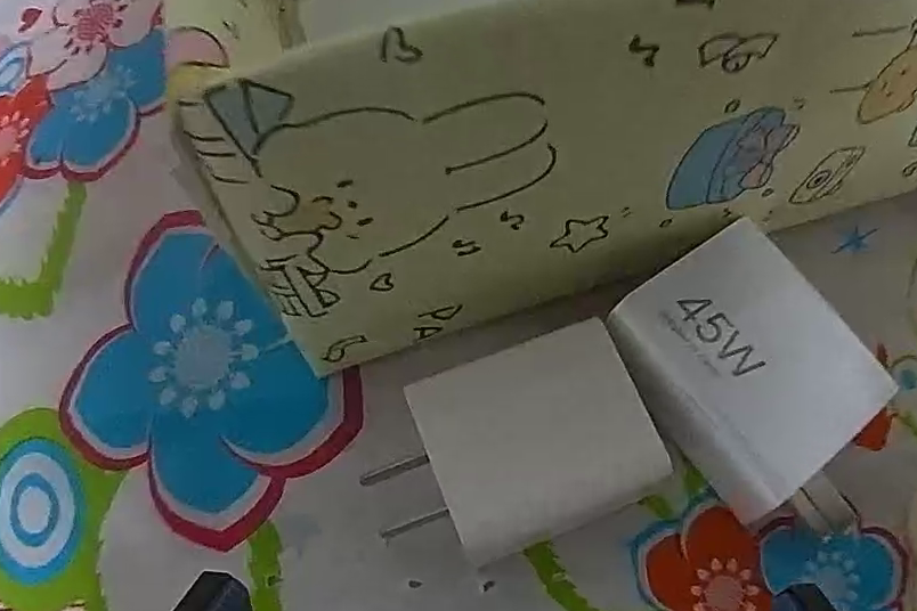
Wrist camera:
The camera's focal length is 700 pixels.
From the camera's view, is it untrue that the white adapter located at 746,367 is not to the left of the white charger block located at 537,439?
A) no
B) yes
A
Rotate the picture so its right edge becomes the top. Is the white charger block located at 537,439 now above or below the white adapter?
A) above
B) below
B
